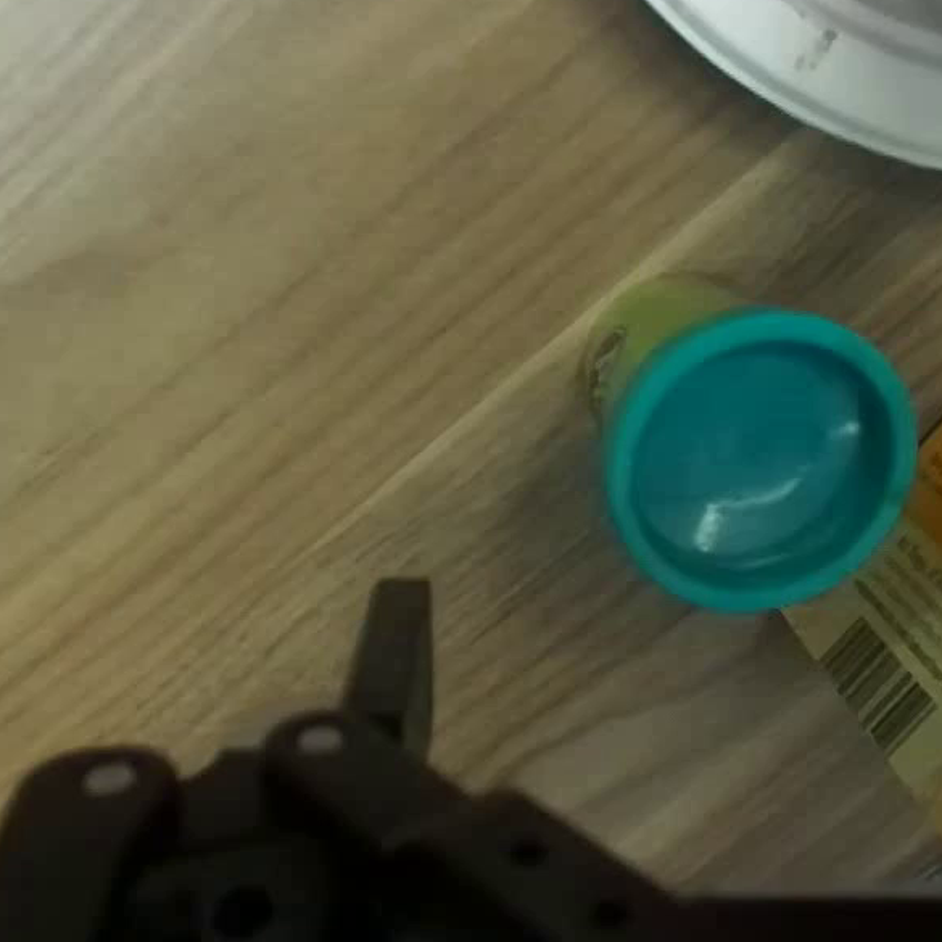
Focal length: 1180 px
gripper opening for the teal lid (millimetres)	51
